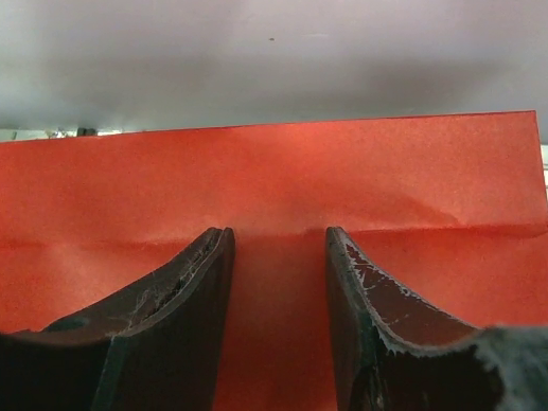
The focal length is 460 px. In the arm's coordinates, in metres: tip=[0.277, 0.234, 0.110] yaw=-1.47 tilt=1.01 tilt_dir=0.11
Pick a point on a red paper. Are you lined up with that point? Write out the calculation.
Red paper: at (51, 217)
Spot straight below the gripper: (279, 235)
Gap right in the image ~ -0.080 m
Gap up in the image ~ 0.006 m
Image right, in the arm's axes = (cos(yaw), sin(yaw)) = (cos(-1.47), sin(-1.47)) = (0.101, -0.995)
Image up, in the arm's axes = (-sin(yaw), cos(yaw)) = (0.995, 0.101)
Move = gap right * image right + gap up * image up = -0.080 * (0.101, -0.995) + 0.006 * (0.995, 0.101) = (-0.002, 0.080) m
Target = tip + move = (0.277, 0.234) + (-0.002, 0.080) = (0.275, 0.314) m
Length of the move = sqrt((-0.002)**2 + 0.080**2) = 0.080 m
Lined up (within 0.02 m)? 0.080 >= 0.02, so no
